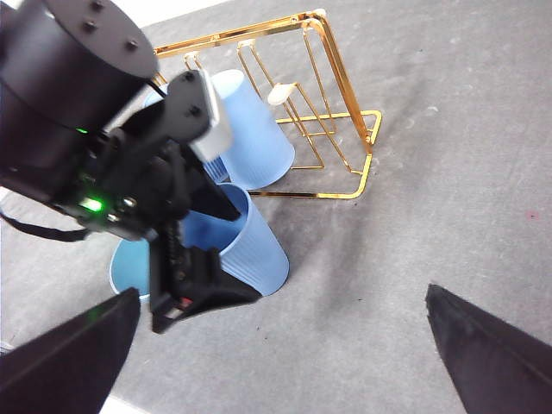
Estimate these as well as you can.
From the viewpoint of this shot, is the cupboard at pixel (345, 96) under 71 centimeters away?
Yes
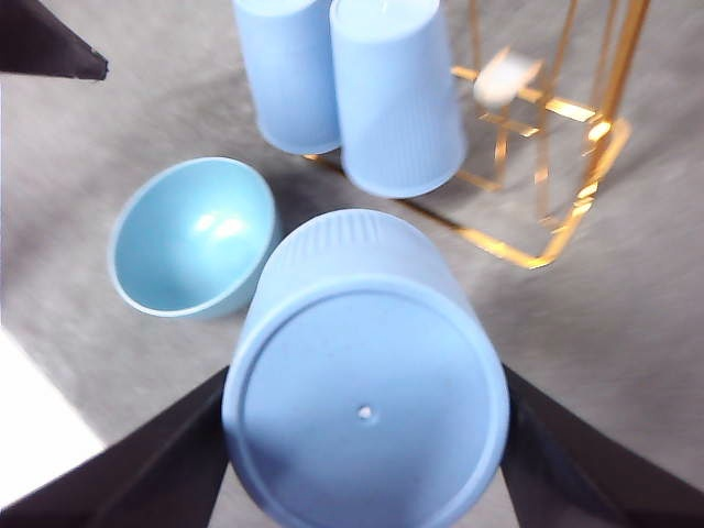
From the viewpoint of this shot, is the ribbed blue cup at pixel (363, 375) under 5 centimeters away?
No
